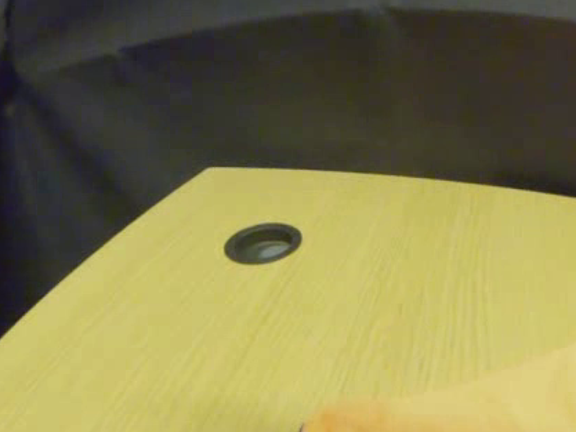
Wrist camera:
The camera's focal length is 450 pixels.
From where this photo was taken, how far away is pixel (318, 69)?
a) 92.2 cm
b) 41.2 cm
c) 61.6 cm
b
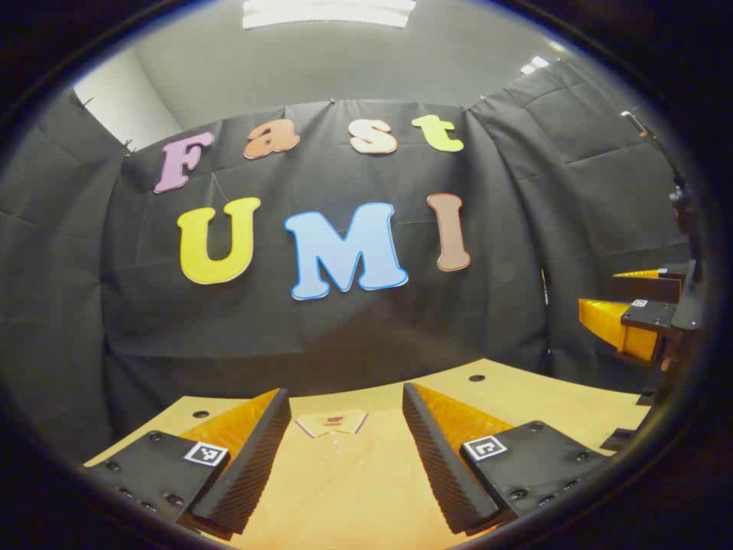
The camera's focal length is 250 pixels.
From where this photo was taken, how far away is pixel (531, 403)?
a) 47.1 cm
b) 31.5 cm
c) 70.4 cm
a
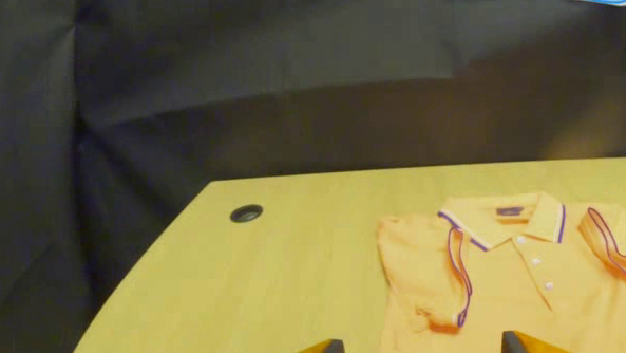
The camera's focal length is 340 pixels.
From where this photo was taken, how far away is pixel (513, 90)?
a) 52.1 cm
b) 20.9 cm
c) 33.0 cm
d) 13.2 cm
a
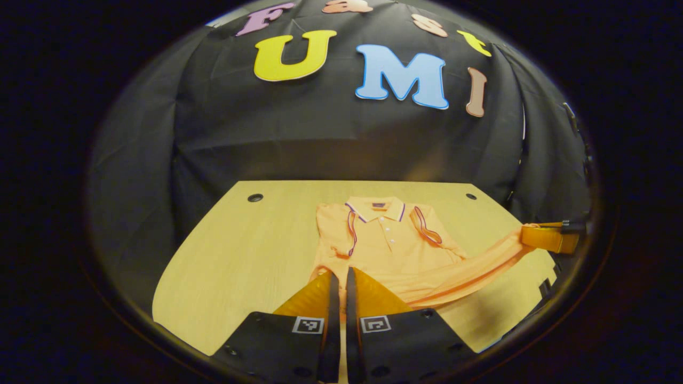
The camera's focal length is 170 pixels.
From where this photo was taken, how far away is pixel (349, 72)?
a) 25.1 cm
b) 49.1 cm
b
